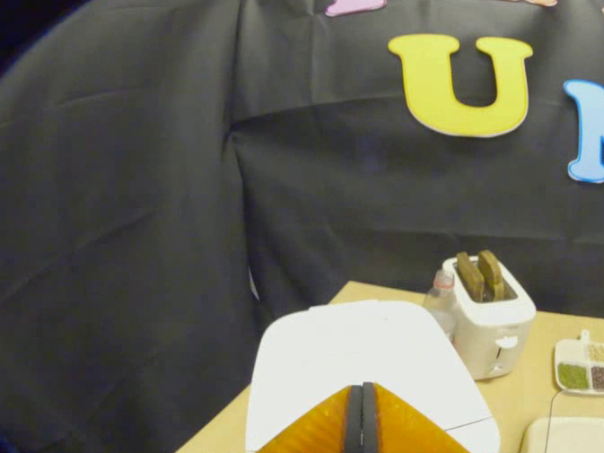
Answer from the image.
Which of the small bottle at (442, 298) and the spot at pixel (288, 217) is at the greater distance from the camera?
The spot at pixel (288, 217).

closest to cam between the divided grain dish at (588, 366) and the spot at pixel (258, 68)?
The divided grain dish at (588, 366).

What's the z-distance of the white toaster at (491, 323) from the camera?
360 mm.

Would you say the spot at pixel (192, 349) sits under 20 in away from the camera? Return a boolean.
False

